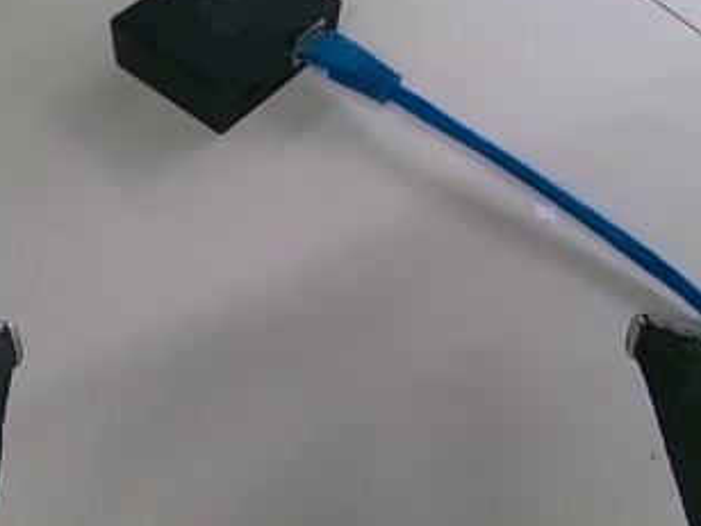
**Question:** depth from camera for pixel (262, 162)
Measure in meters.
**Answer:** 0.251 meters

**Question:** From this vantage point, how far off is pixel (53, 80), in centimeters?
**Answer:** 26.5 centimeters

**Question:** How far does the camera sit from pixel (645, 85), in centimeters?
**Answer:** 28.7 centimeters

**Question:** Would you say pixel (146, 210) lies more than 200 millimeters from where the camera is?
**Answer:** Yep

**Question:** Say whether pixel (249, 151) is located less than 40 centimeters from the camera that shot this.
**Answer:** Yep

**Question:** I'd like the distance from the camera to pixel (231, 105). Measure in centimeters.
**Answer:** 24.9 centimeters

